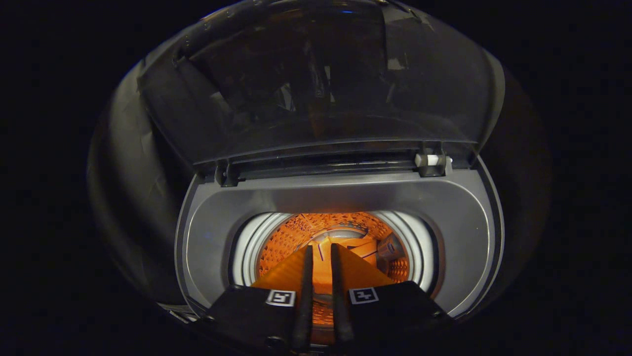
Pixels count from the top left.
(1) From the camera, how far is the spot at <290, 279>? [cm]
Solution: 8.0
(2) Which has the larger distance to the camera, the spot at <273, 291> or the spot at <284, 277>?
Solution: spot at <284, 277>
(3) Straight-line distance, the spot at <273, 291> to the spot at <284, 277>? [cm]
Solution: 2.3
